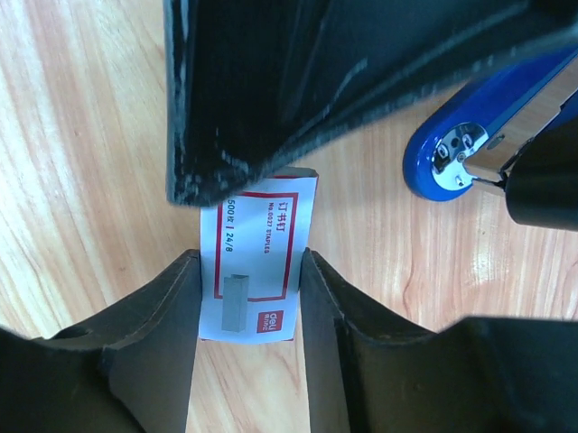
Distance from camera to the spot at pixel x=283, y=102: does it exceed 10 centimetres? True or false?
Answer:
false
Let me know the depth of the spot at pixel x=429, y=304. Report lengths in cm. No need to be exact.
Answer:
approx. 21 centimetres
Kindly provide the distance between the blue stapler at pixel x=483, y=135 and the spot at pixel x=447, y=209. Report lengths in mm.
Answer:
approx. 37 millimetres
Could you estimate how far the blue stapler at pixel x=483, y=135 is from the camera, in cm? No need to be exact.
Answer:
approx. 17 centimetres
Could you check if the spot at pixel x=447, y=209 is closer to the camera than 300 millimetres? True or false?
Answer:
true
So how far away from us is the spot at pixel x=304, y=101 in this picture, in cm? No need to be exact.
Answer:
approx. 8 centimetres
